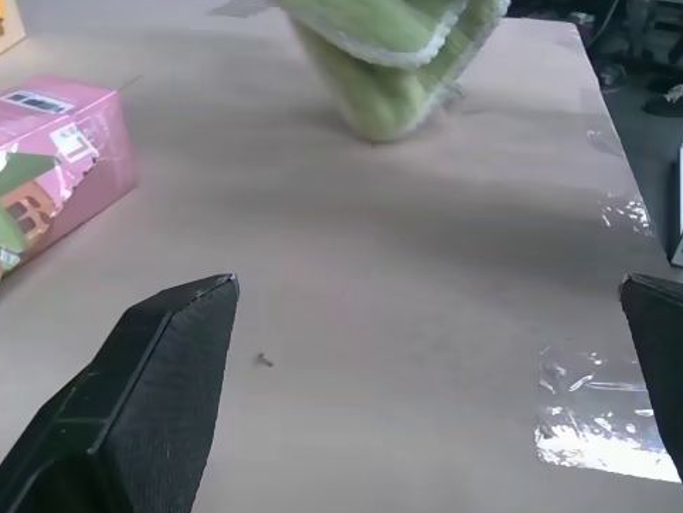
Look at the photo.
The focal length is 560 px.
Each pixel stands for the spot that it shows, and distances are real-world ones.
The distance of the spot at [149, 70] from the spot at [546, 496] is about 422 mm.
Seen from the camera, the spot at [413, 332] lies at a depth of 216 mm.
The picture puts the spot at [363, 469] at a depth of 167 mm.
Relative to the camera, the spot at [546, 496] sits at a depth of 159 mm.
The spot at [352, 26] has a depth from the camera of 284 mm.
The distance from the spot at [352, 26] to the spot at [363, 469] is 216 mm.
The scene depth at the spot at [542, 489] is 160 mm.
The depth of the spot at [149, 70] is 451 mm.
